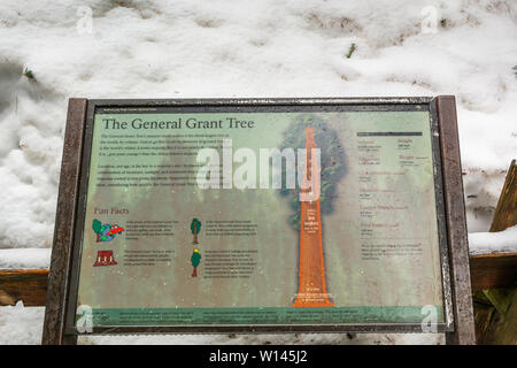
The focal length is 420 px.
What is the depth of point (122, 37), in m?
1.50
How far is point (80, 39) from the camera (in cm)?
149.4
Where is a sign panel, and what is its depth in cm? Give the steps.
Pixel: (261, 220)
Endpoints: (78, 220), (444, 216)
Apparent size = √((444 - 78)² + (220 - 216)²) = 366 px
Actual size ≈ 91.5 cm
Distance from the camera = focal length × actual size / apparent size = 420 × 91.5 / 366 = 105.0 cm
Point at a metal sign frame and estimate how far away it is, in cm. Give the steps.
Pixel: (442, 197)
Endpoints: (56, 214), (463, 211)
Apparent size = √((463 - 56)² + (214 - 211)²) = 407 px
Actual size ≈ 100.5 cm
Distance from the camera = focal length × actual size / apparent size = 420 × 100.5 / 407 = 103.7 cm
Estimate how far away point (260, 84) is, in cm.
145.7
